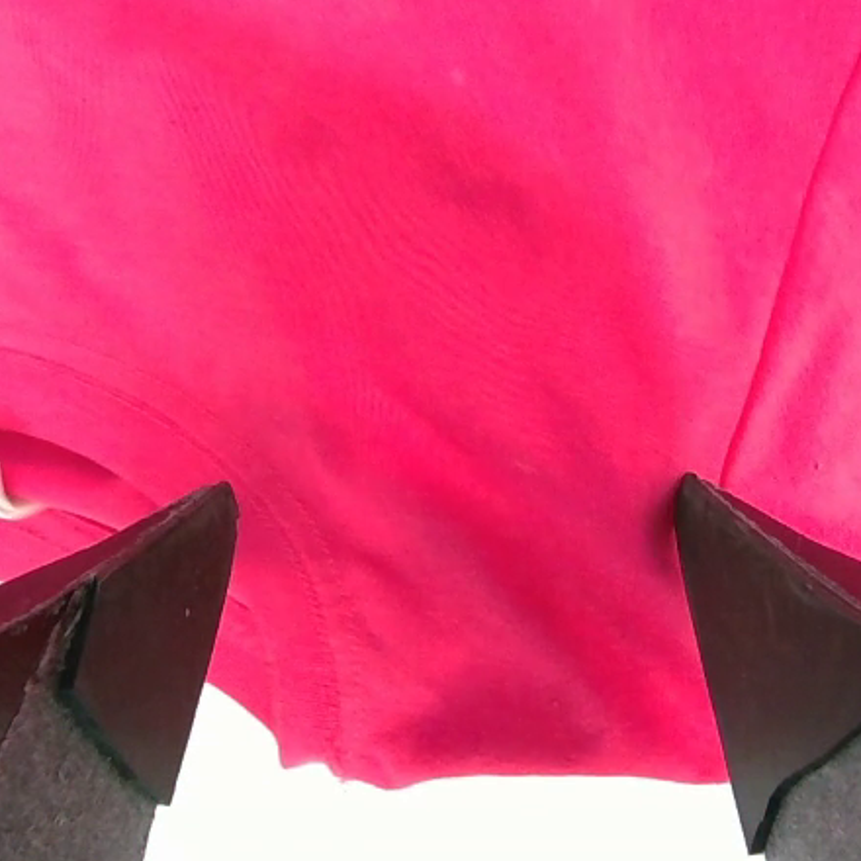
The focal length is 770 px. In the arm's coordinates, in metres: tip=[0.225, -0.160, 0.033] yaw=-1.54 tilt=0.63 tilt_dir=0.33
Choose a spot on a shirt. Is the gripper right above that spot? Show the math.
Shirt: at (470, 226)
Going straight down, the gripper lands at: (468, 473)
Gap right in the picture ≈ 0.002 m
Gap up in the picture ≈ 0.052 m
Picture right, in the arm's axes = (cos(yaw), sin(yaw)) = (cos(-1.54), sin(-1.54)) = (0.031, -1.000)
Picture up, in the arm's axes = (-sin(yaw), cos(yaw)) = (1.000, 0.031)
Move = gap right · picture right + gap up · picture up = 0.002 · (0.031, -1.000) + 0.052 · (1.000, 0.031) = (0.052, 0.000) m
New position = tip + move = (0.225, -0.160) + (0.052, 0.000) = (0.277, -0.160) m
Length of the move = √(0.052² + 0.000²) = 0.052 m
Lined up (within 0.02 m)? 0.052 ≥ 0.02, so no
